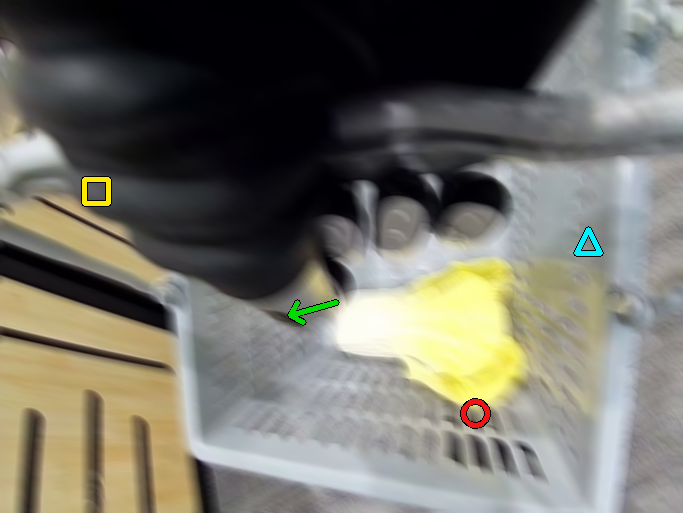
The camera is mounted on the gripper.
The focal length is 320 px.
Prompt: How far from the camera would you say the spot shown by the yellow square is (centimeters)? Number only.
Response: 5.0

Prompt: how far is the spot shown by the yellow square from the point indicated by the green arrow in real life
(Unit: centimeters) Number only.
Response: 6.2

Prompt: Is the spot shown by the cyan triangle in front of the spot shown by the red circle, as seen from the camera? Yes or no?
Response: yes

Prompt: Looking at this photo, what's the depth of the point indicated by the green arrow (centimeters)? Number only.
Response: 10.0

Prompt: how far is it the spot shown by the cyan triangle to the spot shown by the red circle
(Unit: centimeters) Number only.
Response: 16.3

